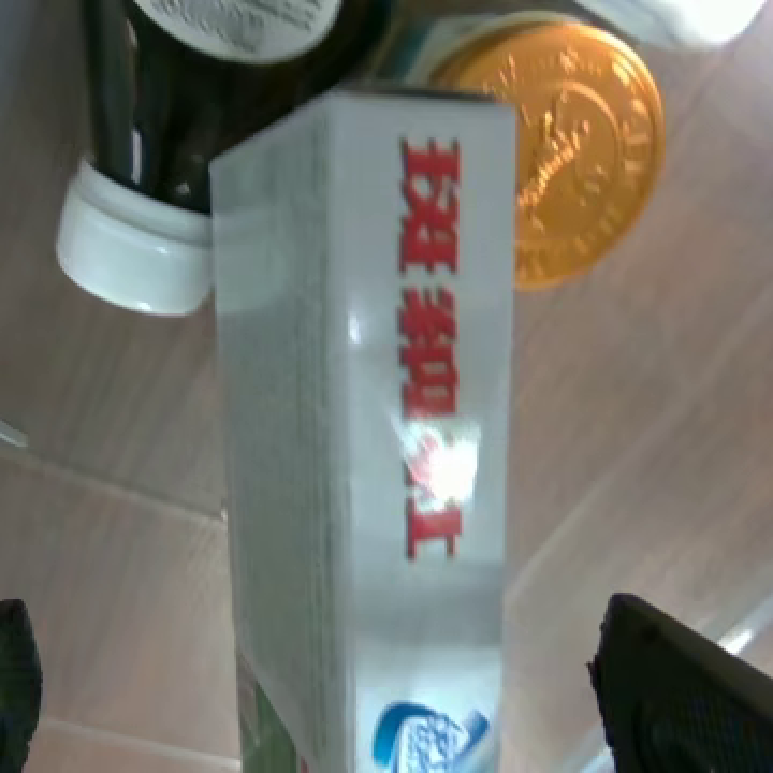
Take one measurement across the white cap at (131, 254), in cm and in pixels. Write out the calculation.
True size ≈ 2.0 cm
Opposite edges: (110, 302), (156, 200)
Size in pixels = √((156 − 110)² + (302 − 200)²) = 112 px
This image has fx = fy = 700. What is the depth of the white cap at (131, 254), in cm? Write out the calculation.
Depth = focal length × true size ÷ size in pixels = 700 × 2.0 ÷ 112 = 12.5 cm
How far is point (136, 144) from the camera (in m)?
0.116
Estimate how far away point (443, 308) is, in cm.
7.7
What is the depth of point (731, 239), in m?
0.175
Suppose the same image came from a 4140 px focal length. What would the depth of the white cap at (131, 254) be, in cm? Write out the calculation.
Depth = focal length × true size ÷ size in pixels = 4140 × 2.0 ÷ 112 = 73.9 cm
